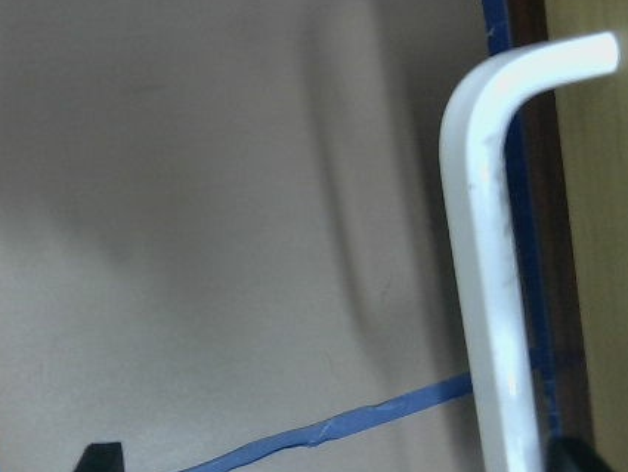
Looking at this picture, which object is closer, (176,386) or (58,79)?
(58,79)

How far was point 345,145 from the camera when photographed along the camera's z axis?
0.278m

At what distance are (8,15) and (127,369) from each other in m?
0.140

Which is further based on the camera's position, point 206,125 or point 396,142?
point 396,142

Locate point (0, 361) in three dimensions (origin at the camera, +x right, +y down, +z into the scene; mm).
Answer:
(-119, 48, 256)

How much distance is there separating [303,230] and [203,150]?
0.172ft

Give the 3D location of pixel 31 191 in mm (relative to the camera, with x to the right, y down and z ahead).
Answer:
(-104, -16, 247)

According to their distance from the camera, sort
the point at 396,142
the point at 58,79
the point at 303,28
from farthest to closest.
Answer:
the point at 396,142, the point at 303,28, the point at 58,79

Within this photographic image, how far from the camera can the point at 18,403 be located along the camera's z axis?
0.261 meters

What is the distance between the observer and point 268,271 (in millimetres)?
279

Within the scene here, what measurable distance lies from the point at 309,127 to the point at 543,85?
11.4 centimetres

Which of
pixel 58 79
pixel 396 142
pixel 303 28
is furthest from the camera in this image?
pixel 396 142

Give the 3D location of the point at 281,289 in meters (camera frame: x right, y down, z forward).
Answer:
(-0.013, 0.022, 0.282)

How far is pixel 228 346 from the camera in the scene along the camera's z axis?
28.1cm

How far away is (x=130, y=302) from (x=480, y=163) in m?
0.156

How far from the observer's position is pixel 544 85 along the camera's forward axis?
0.175 meters

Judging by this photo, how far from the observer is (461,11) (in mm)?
280

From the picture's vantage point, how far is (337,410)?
0.985ft

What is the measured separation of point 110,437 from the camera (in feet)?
0.898

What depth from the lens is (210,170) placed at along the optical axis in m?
0.264

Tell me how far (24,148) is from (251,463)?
0.159 metres

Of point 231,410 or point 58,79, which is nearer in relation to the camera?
point 58,79

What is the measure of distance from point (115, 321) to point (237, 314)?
0.048 metres
